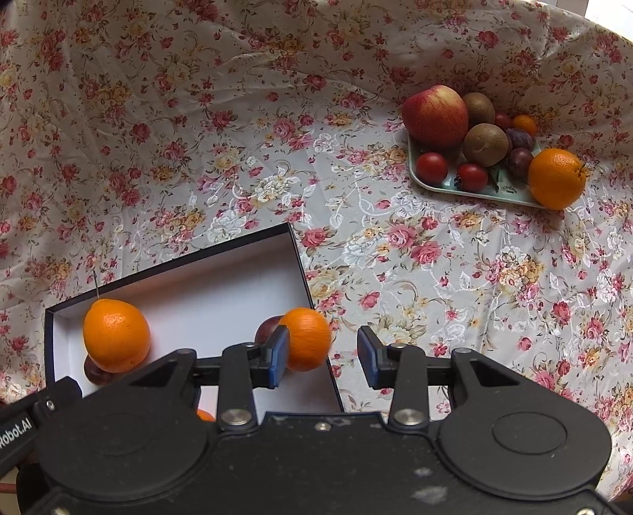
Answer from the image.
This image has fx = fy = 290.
Prompt: Say the depth of the surface at x=319, y=26. Report lengths in cm. Format: JSON
Response: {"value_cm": 26.0}

Prompt: what's the real distance the surface at x=319, y=26 to the surface at x=517, y=155
Report lengths in cm. Format: JSON
Response: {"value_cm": 26.6}

Prompt: So how far away from us is the surface at x=249, y=136 in this picture in cm? Format: JSON
Response: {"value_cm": 32.9}

Prompt: Depth estimate for the surface at x=431, y=235, please. Report lengths in cm. Format: JSON
Response: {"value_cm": 26.2}

Prompt: As seen in the photo, which lies farther from the camera: the surface at x=173, y=287 or the surface at x=374, y=147? Format: JSON
Response: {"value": "surface at x=374, y=147"}

